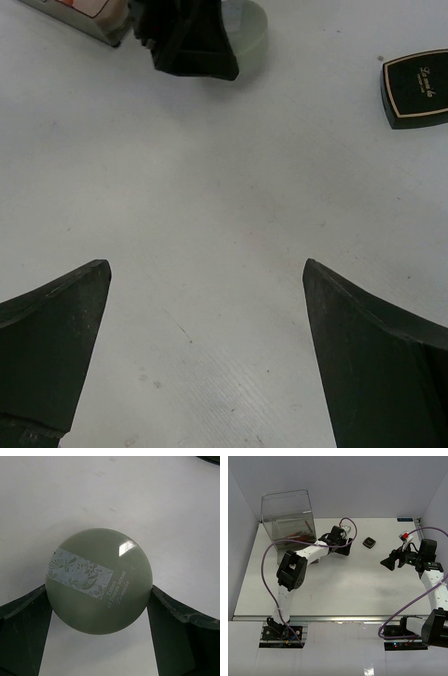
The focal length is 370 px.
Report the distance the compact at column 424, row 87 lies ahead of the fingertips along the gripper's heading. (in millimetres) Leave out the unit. 220
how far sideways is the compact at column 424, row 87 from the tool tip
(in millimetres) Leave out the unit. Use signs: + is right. 185
